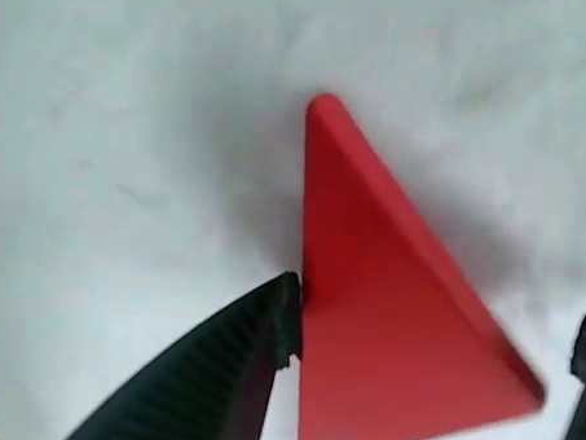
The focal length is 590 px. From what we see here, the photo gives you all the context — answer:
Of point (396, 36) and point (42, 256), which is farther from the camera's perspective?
point (42, 256)

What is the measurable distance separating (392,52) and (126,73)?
0.162 feet

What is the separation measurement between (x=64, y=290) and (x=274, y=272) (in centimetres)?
4.8

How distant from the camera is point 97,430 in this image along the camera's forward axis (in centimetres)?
8.7

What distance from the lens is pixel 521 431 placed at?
0.14 meters

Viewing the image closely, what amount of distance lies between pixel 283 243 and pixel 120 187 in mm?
36

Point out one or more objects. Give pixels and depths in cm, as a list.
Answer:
- red triangle (392, 313): 12.1 cm

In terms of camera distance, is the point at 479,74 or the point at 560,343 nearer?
the point at 479,74

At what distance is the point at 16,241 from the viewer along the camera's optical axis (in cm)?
12.9

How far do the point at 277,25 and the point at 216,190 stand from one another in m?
0.04

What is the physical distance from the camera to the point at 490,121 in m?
0.11

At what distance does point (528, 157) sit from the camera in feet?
0.37

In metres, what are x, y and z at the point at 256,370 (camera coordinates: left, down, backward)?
(0.006, 0.026, -0.104)

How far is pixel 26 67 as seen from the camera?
0.11 meters

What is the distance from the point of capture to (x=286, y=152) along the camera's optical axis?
11.5 cm

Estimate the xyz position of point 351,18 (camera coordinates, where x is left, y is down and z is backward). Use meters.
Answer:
(-0.010, -0.035, -0.103)

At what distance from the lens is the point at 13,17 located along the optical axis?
10.8 centimetres
